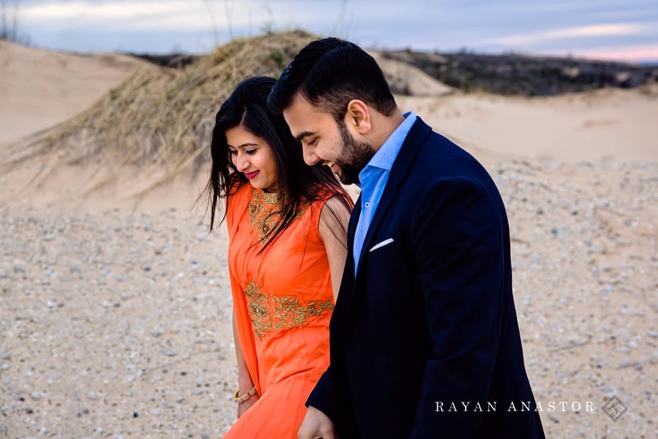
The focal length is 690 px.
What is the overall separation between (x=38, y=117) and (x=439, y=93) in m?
8.25

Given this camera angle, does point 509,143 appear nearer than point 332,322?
No

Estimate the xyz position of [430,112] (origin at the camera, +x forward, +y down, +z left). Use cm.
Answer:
(1075, -167, -158)

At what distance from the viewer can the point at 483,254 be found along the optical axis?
4.55 feet

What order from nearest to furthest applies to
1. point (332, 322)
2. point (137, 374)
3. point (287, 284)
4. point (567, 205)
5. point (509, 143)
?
1. point (332, 322)
2. point (287, 284)
3. point (137, 374)
4. point (567, 205)
5. point (509, 143)

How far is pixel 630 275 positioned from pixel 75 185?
17.8ft

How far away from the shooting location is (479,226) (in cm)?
140

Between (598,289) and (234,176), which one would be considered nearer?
(234,176)

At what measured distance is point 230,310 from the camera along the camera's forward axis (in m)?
5.10

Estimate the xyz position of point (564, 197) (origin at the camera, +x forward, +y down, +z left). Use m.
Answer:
(7.08, -0.23, -2.41)

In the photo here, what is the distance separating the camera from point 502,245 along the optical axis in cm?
144

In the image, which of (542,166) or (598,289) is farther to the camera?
(542,166)

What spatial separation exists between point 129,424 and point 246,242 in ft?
6.43

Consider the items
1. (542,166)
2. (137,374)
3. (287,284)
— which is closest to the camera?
(287,284)

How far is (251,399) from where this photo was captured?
2523 mm

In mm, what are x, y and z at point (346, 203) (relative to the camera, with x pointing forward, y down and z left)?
(2357, -54, -61)

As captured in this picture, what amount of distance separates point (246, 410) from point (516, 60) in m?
24.8

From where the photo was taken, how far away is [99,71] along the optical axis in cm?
1224

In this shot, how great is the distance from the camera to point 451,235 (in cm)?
140

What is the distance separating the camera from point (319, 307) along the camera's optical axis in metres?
2.27

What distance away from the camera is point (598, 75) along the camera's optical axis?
71.1 ft

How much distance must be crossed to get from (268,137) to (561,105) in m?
12.9

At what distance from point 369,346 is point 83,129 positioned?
7099 mm
